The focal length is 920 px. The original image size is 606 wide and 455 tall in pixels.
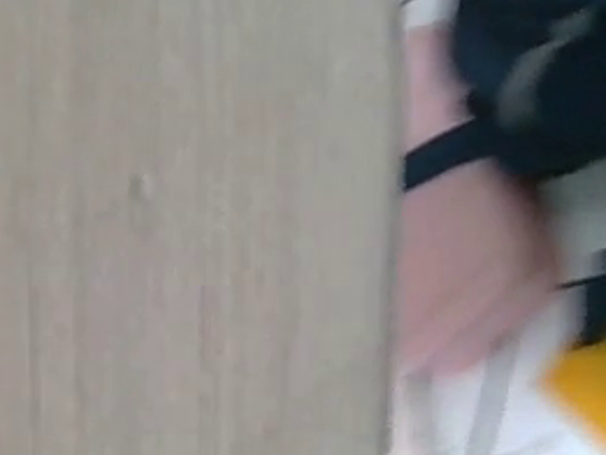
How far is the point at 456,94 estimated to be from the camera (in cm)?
48.4

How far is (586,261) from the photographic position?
41.3 centimetres

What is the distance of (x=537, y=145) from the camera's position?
401 mm

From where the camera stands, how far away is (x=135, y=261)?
4.9cm

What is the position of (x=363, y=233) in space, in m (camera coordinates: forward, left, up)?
(0.052, -0.003, 0.000)

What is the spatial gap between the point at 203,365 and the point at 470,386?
1.333 ft

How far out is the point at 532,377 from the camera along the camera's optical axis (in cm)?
41.4

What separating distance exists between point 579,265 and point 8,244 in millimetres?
390

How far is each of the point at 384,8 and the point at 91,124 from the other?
0.056 feet

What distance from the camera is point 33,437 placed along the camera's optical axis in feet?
0.158

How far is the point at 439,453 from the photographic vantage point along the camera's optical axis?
1.448ft

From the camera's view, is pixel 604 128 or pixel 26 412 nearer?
pixel 26 412

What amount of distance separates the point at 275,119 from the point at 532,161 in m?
0.375

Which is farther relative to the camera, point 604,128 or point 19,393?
point 604,128

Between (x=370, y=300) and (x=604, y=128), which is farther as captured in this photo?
(x=604, y=128)

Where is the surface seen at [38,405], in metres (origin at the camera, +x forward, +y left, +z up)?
(0.048, 0.014, -0.010)

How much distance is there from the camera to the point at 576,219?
1.393 feet

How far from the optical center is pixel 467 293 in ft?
1.395

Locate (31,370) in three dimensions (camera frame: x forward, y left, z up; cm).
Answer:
(4.8, 1.5, -0.8)
